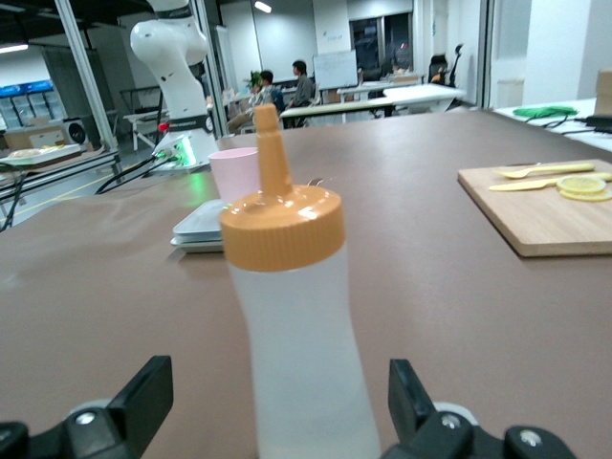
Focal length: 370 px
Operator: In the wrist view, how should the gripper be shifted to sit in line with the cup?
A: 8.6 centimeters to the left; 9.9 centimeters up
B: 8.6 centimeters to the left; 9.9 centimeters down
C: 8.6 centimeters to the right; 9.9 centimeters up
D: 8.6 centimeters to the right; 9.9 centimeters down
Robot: A
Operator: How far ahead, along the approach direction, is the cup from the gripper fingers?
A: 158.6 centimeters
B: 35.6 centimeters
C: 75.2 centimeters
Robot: B
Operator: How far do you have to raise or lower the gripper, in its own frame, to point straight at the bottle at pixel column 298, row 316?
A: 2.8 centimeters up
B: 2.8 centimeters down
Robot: A
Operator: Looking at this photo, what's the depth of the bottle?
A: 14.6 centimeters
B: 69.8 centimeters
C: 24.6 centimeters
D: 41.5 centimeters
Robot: A
